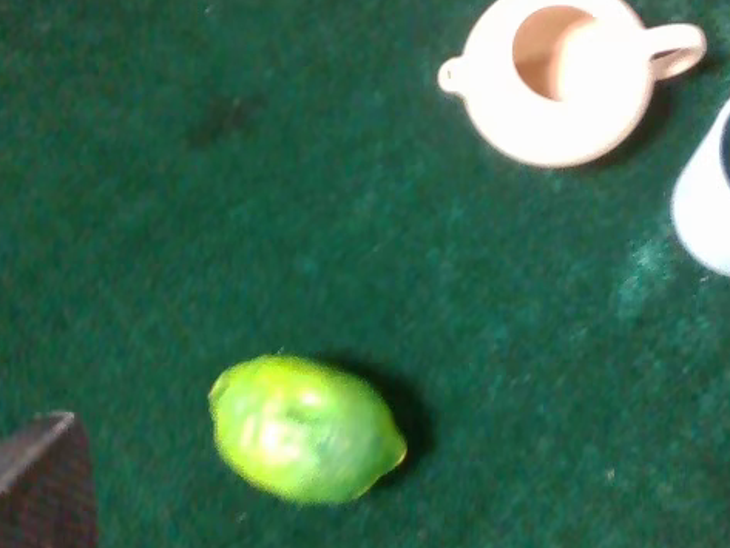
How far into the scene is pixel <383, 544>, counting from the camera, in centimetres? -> Around 44.8 centimetres
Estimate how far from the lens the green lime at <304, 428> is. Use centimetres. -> Around 40.1 centimetres
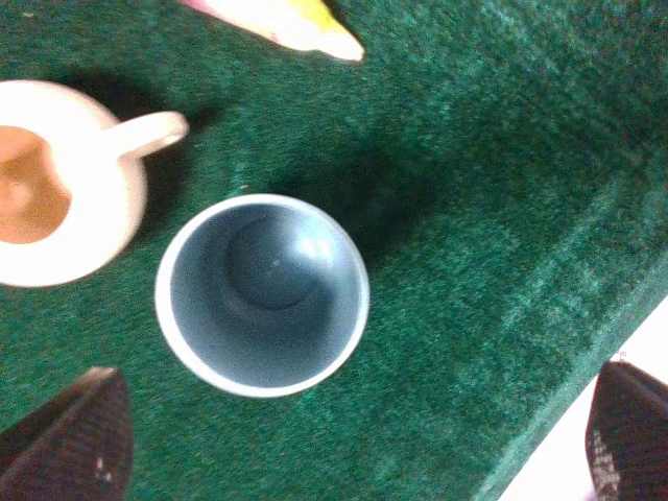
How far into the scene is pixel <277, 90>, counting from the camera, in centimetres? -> Around 31.1 centimetres
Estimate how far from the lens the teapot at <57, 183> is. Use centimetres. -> Around 30.3 centimetres
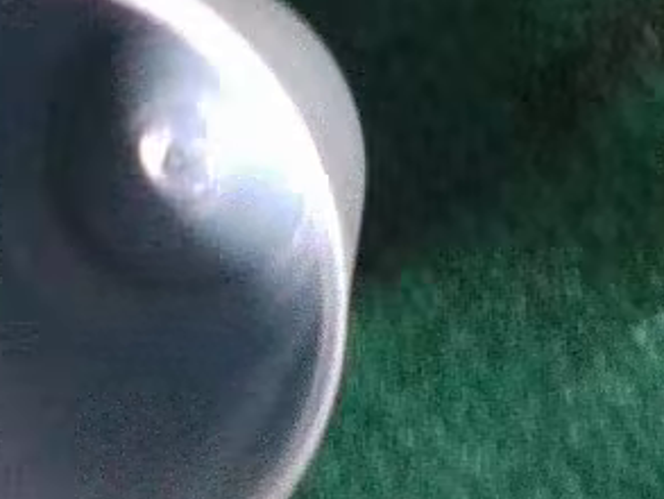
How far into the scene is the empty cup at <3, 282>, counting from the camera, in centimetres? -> Around 22.4 centimetres
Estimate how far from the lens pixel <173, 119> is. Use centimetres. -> Around 24.7 centimetres
